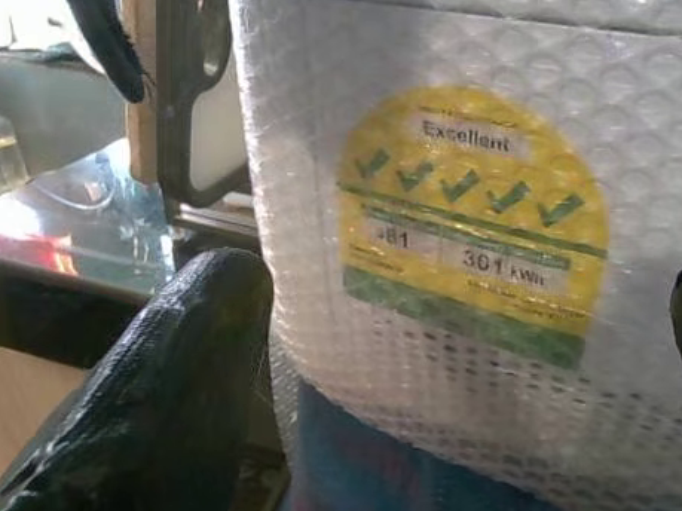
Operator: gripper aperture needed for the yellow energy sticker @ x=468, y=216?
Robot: About 8.0 cm
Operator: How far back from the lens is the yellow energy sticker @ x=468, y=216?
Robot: About 17.1 cm
